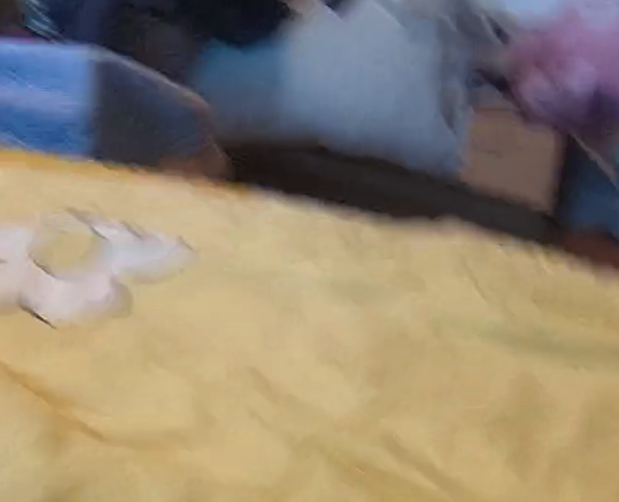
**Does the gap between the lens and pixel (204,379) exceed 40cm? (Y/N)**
N

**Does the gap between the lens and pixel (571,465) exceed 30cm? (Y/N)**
N

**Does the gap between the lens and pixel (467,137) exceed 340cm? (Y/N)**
N

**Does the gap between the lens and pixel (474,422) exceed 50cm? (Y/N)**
N

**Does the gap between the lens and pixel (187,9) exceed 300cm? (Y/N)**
N

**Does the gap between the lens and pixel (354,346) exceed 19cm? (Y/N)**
Y

